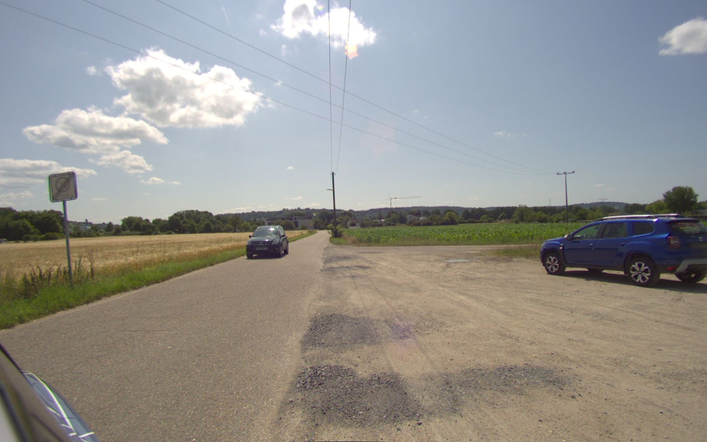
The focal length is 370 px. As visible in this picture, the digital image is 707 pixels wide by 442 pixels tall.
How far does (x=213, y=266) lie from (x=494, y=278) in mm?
10983

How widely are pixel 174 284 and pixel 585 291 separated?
1032 centimetres

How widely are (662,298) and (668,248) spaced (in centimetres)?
199

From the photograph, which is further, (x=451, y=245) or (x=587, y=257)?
(x=451, y=245)

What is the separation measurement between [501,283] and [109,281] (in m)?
10.2

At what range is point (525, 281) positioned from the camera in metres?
9.53

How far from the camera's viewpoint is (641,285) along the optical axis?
27.9ft

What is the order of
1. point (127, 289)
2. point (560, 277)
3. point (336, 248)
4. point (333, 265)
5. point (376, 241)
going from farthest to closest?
point (376, 241) > point (336, 248) > point (333, 265) > point (560, 277) > point (127, 289)

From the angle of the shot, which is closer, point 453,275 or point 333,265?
point 453,275

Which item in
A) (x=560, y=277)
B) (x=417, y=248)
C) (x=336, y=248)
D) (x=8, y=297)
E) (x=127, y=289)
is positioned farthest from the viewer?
(x=336, y=248)

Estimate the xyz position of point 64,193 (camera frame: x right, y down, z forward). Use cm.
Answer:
(-684, -62, 889)

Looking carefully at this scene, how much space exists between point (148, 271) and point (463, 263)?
1138 centimetres

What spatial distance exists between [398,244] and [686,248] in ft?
61.4

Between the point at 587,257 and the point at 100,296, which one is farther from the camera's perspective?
the point at 587,257

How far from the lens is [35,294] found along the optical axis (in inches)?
312

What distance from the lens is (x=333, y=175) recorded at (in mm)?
46663

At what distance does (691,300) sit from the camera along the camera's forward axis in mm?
6548

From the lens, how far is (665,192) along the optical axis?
7630 centimetres

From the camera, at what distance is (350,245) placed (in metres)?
29.2

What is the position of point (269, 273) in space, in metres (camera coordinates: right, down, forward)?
(-2.66, 1.75, 12.45)

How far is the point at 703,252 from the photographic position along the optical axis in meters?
8.05

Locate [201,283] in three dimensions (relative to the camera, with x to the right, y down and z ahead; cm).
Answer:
(-415, 174, 1039)

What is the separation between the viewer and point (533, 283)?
9.24 meters
